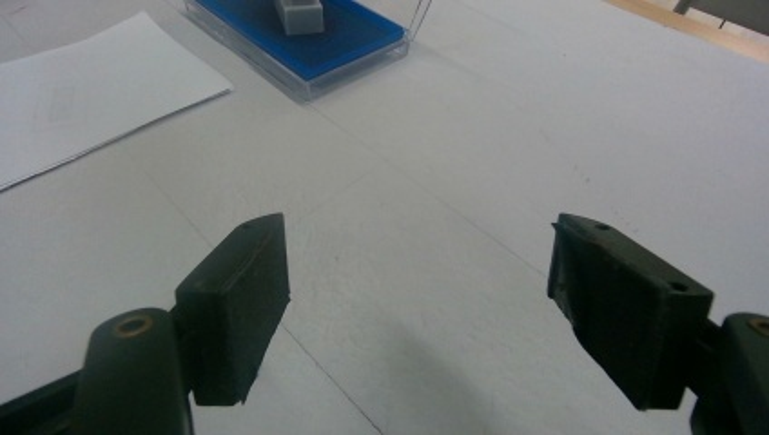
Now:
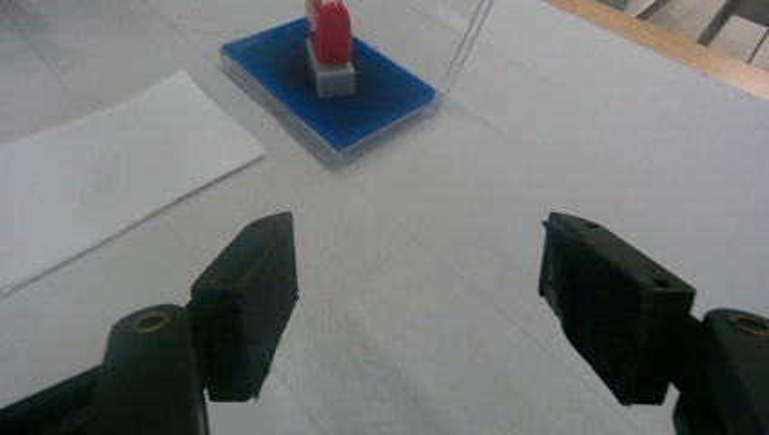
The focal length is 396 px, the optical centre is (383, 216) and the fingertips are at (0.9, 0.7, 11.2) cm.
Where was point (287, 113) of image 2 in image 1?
[254, 50]
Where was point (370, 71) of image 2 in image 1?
[339, 13]
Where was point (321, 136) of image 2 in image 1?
[289, 69]
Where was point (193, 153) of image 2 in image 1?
[155, 87]
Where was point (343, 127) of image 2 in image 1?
[312, 60]
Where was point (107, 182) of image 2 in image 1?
[61, 113]
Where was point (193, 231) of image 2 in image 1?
[155, 158]
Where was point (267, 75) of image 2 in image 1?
[233, 15]
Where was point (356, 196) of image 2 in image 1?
[327, 127]
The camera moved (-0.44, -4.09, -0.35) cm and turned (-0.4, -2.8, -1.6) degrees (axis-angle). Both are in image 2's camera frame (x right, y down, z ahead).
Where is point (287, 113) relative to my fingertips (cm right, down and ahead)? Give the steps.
Match in image 1: (254, 50)
Lens distortion: small
Without the rotation = (254, 50) rotated by (0.4, 2.8, 1.6) degrees = (279, 46)
Parallax in y = 46 − 113 = -67 px
Pixels from centre = 46 − 216 = -170 px
Depth = (focal length × move down − pixels from centre × move ahead) / parallax = (396 × (-4.09) − (-170) × (-0.35)) / (-67) = (-1619.64 − 59.5) / (-67) = -1679.14 / (-67) = 25.1 cm
Right of the camera = (x − centre x) × depth / focal length = (287 − 383) × 25.1 / 396 = -6.1 cm
Down from the camera = (y − centre y) × depth / focal length = (113 − 216) × 25.1 / 396 = -6.5 cm
From the fingertips = (right, down, depth) − fingertips = (-6.1, -6.5, 25.1) − (0.9, 0.7, 11.2) = (-7.0, -7.2, 13.9) cm
If I closed now, would that point be between the fingertips? no
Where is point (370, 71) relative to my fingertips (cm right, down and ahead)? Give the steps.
Match in image 1: (339, 13)
Lens distortion: small
Without the rotation = (339, 13) rotated by (0.4, 2.8, 1.6) degrees = (364, 9)
Parallax in y = 9 − 71 = -62 px
Pixels from centre = 9 − 216 = -207 px
Depth = (focal length × move down − pixels from centre × move ahead) / parallax = (396 × (-4.09) − (-207) × (-0.35)) / (-62) = (-1619.64 − 72.45) / (-62) = -1692.09 / (-62) = 27.3 cm
Right of the camera = (x − centre x) × depth / focal length = (370 − 383) × 27.3 / 396 = -0.9 cm
Down from the camera = (y − centre y) × depth / focal length = (71 − 216) × 27.3 / 396 = -10.0 cm
From the fingertips = (right, down, depth) − fingertips = (-0.9, -10.0, 27.3) − (0.9, 0.7, 11.2) = (-1.8, -10.7, 16.1) cm
If I closed now, would that point be between the fingertips? no
